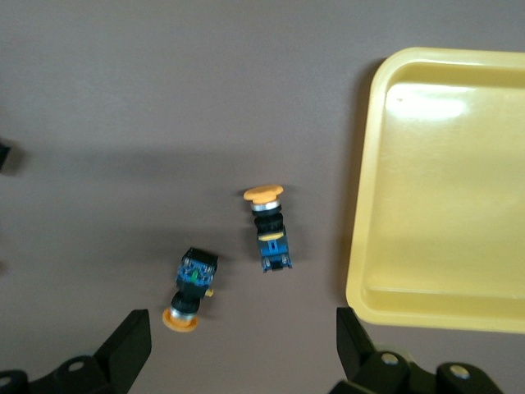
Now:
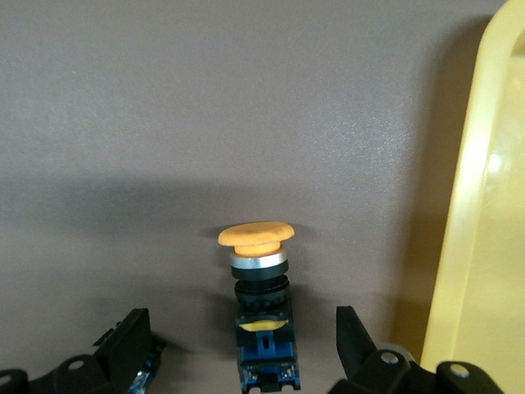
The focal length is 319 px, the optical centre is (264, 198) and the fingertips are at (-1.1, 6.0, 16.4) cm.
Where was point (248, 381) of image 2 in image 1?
[265, 267]
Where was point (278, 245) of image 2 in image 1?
[275, 197]
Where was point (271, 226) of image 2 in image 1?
[270, 187]
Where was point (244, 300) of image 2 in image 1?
[260, 226]
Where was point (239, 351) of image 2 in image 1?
[260, 251]
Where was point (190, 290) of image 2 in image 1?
[228, 226]
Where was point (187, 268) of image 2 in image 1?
[225, 214]
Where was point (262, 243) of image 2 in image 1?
[267, 196]
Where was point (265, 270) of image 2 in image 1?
[269, 210]
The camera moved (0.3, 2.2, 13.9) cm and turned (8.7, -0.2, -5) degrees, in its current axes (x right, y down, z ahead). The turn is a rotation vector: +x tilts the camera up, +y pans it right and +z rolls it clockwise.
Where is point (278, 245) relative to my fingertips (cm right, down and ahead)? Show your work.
In image 1: (275, 197)
Lens distortion: small
Corrected for the turn = (275, 197) rotated by (-8.7, 0.2, 5) degrees = (274, 247)
Shift in x = 274 - 278 = -4 px, too small to triangulate
Depth by eye: about 15.8 cm
Right of the camera = (x - centre x) * depth / focal length = (278 - 264) * 15.8 / 319 = 0.7 cm
Down from the camera = (y - centre y) * depth / focal length = (245 - 198) * 15.8 / 319 = 2.3 cm
Offset = (right, down, depth) - fingertips = (0.7, 2.3, 15.8) - (-1.1, 6.0, 16.4) = (1.8, -3.7, -0.6) cm
Would the fingertips close on that exact spot? no
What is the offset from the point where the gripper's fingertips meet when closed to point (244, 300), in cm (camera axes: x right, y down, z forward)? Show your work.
In image 1: (260, 226)
Lens distortion: small
Corrected for the turn = (260, 226) rotated by (-8.7, 0.2, 5) degrees = (256, 275)
Shift in y = 275 - 300 = -25 px
Pixels from centre = 275 - 198 = 77 px
Depth = (focal length * move down - pixels from centre * move ahead) / shift = (319 * 2.2 - 77 * 13.9) / (-25) = (701.8 - 1070.3) / (-25) = -368.5 / (-25) = 14.7 cm
Right of the camera = (x - centre x) * depth / focal length = (244 - 264) * 14.7 / 319 = -0.9 cm
Down from the camera = (y - centre y) * depth / focal length = (300 - 198) * 14.7 / 319 = 4.7 cm
Offset = (right, down, depth) - fingertips = (-0.9, 4.7, 14.7) - (-1.1, 6.0, 16.4) = (0.2, -1.3, -1.7) cm
Would the fingertips close on that exact spot? maybe
